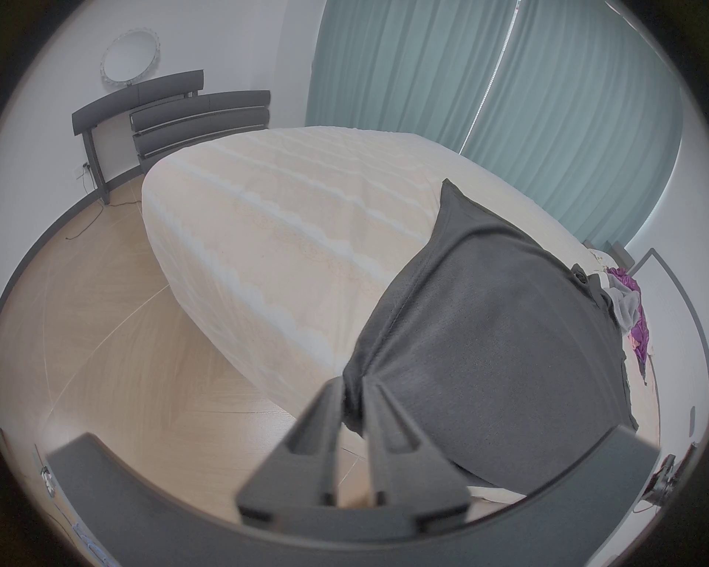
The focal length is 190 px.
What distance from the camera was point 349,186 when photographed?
234mm

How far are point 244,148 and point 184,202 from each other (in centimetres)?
17.6

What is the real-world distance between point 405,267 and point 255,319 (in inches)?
4.91

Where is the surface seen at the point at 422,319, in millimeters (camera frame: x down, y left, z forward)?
(25, -46, 126)

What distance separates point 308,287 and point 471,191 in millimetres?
460

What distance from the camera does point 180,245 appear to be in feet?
0.50

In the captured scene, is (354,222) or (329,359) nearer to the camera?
(329,359)

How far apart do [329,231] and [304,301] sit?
0.239ft

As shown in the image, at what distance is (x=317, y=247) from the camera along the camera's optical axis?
15.3 centimetres

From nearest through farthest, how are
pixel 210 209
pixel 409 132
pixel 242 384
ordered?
pixel 210 209 < pixel 242 384 < pixel 409 132

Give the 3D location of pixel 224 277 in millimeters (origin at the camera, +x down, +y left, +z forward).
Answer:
(-5, 101, 132)

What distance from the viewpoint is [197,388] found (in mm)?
360

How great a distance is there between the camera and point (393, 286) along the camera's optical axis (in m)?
0.14

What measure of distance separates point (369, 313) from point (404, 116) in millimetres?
1879

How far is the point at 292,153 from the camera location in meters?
0.28

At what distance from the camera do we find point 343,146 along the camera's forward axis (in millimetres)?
375

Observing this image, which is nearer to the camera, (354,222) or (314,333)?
(314,333)

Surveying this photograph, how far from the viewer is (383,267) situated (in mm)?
156

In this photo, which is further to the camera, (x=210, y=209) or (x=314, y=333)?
(x=210, y=209)

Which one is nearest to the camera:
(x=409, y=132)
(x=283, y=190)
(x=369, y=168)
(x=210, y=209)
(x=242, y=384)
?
(x=210, y=209)

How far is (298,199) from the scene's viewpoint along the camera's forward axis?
19.0 centimetres

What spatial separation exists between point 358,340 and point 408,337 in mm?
33

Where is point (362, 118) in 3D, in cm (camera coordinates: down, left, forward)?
(-155.2, -7.9, 145.7)
